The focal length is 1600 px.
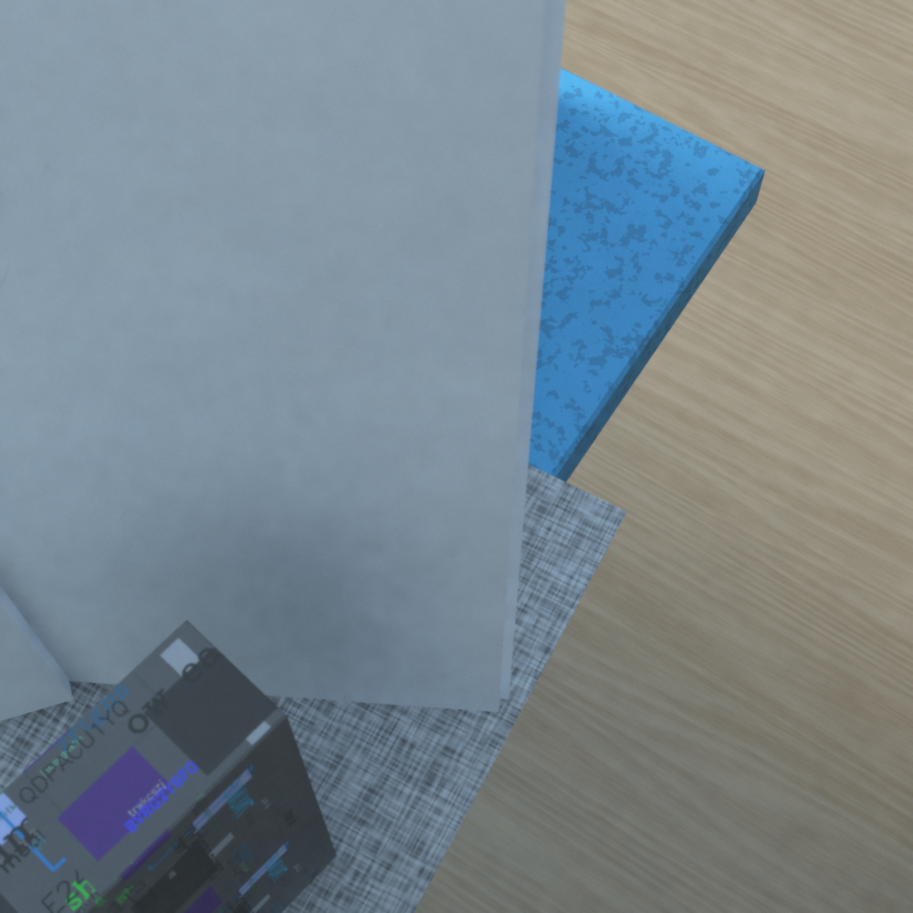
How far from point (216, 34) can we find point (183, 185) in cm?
4.7

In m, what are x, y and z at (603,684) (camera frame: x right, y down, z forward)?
(0.116, 0.179, 1.255)

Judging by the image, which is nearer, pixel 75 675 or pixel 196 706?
pixel 196 706

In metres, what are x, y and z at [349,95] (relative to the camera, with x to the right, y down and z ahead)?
(-0.019, -0.063, 0.279)

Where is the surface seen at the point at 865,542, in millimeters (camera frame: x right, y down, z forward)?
(335, 71, 1306)

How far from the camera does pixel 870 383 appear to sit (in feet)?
4.494

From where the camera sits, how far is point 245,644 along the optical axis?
559 mm

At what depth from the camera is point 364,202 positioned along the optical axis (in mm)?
309

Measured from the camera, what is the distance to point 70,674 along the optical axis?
1.995 ft

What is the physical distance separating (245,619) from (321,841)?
8.4 cm

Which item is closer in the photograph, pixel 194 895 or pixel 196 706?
pixel 196 706

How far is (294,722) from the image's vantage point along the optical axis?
609mm

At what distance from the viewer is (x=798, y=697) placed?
4.101 ft

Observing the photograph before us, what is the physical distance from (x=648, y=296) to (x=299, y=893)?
0.949 feet

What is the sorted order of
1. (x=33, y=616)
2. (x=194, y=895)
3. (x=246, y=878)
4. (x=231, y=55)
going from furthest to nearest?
(x=33, y=616) > (x=246, y=878) > (x=194, y=895) > (x=231, y=55)

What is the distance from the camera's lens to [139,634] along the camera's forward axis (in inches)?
21.96

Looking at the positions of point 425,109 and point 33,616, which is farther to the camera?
point 33,616

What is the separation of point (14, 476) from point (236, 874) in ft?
0.470

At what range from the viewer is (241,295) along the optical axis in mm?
344

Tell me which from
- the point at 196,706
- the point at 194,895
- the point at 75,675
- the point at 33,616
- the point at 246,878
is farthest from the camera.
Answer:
the point at 75,675

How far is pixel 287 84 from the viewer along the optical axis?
0.278 m

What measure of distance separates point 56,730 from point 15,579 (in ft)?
0.368

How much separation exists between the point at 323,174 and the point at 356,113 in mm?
21
